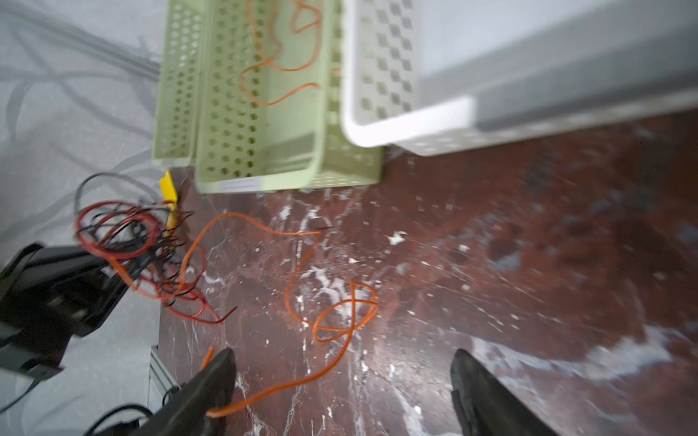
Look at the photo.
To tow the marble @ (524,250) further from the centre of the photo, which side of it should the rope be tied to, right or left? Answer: right
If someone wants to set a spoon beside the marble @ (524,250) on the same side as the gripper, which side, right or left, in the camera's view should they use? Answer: left
